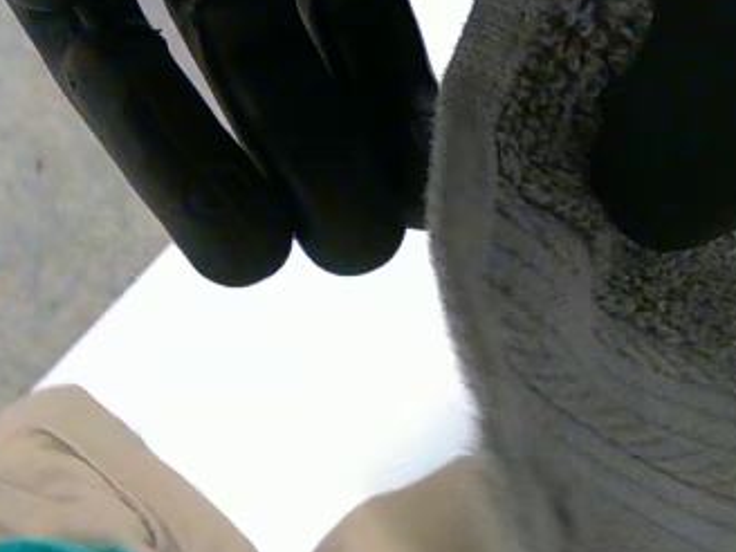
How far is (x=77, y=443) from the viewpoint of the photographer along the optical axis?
43.0 centimetres

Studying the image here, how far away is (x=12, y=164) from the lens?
0.602m

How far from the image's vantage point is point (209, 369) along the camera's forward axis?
51.0cm

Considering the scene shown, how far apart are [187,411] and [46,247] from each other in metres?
0.201

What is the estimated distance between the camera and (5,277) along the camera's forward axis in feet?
2.035

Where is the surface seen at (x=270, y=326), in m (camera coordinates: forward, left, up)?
(0.505, 0.054, -0.029)

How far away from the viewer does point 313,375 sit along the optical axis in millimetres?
459

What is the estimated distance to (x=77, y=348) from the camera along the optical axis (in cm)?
62.2

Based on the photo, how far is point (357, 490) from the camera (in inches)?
15.35

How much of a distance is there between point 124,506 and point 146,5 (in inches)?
14.17

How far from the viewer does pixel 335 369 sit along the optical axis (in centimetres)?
45.4

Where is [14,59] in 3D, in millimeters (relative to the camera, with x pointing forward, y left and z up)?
(585, 225, 139)

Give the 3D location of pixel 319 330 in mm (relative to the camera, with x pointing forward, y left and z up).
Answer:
(479, 25, -30)

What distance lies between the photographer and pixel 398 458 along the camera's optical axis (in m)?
0.390

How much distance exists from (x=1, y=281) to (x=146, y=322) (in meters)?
0.116
